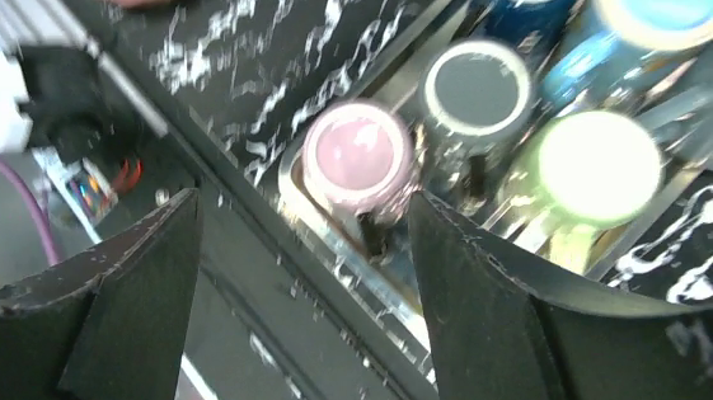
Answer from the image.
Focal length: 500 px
A puck slides from the light blue mug near (x=643, y=23) horizontally toward the left border of the image. Will it go over the image's central vertical line? -> Yes
Facing the lens head-on, would the light blue mug near (x=643, y=23) be off to your right or left? -> Left
